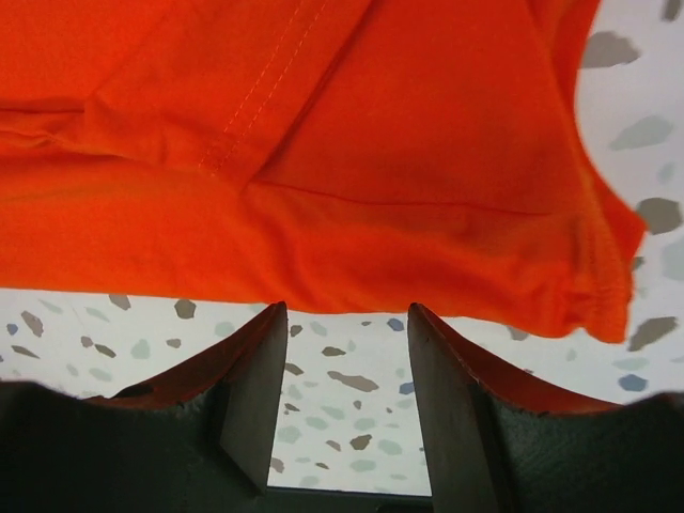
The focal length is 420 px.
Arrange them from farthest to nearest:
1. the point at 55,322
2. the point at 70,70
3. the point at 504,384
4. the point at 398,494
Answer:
1. the point at 398,494
2. the point at 55,322
3. the point at 70,70
4. the point at 504,384

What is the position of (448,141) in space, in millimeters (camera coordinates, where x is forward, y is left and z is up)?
(167, -39, 48)

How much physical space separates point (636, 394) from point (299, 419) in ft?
0.659

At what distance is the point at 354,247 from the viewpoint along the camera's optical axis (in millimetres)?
196

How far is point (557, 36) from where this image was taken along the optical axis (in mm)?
142

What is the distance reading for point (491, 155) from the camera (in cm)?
16.8

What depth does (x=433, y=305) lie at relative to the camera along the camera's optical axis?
8.06 inches

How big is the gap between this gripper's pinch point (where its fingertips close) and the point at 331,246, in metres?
0.055

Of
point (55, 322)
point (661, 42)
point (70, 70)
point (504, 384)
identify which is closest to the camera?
point (504, 384)

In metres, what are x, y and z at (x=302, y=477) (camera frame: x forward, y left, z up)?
(0.317, 0.036, -0.162)

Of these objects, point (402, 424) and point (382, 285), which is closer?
point (382, 285)

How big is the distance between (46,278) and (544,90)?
26.2cm

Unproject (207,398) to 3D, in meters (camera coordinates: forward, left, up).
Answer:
(0.069, 0.024, -0.022)

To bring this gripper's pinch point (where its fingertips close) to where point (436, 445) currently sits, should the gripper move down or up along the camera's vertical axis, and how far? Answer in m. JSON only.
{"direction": "down", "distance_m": 0.026}

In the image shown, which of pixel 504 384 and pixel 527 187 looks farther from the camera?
pixel 527 187

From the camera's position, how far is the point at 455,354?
9.5 centimetres

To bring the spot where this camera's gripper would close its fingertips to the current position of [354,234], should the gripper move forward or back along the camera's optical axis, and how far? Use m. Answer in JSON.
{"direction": "forward", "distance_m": 0.043}

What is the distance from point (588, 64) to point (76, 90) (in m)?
0.201

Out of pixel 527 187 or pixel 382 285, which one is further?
pixel 382 285

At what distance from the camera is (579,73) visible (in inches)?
5.89

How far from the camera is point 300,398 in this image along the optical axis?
0.266 m

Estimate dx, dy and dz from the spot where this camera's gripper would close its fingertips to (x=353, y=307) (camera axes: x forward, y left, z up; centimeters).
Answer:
(6.5, -0.3, -0.5)

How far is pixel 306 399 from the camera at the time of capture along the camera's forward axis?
0.266 meters

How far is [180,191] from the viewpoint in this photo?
0.195 metres

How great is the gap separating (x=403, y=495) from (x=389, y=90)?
287 millimetres

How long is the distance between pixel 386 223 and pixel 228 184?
7.3cm

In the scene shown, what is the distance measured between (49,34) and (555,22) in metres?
0.188
